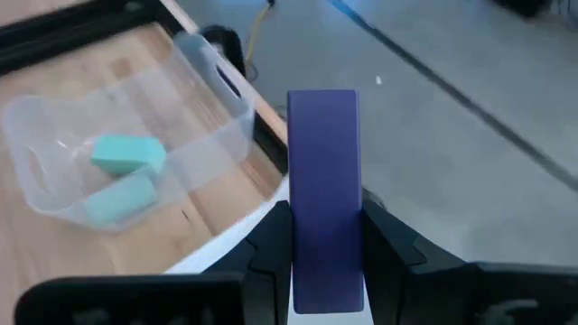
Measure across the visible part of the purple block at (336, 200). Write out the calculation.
True size ≈ 2.3 cm
Edges: (290, 202), (361, 200)
Apparent size = √((361 − 290)² + (202 − 200)²) = 71 px
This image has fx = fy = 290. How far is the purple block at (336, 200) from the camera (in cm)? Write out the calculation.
Distance = focal length × true size ÷ apparent size = 290 × 2.3 ÷ 71 = 9.4 cm
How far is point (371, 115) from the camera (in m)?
1.514
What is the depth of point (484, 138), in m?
1.475
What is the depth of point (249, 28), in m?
1.813
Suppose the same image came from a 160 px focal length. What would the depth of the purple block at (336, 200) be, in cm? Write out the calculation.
Distance = focal length × true size ÷ apparent size = 160 × 2.3 ÷ 71 = 5.2 cm
